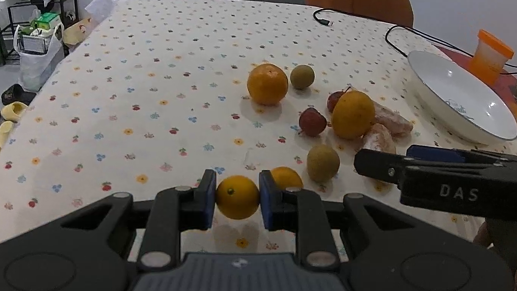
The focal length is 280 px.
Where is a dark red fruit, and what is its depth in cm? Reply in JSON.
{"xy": [312, 122], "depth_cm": 23.2}
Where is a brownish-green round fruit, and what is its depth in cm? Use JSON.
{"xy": [302, 76], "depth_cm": 29.1}
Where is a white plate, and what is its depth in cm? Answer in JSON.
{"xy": [466, 105], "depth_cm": 33.2}
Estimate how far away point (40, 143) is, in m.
0.186
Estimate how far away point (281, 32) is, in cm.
42.2
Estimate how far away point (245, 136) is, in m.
0.231
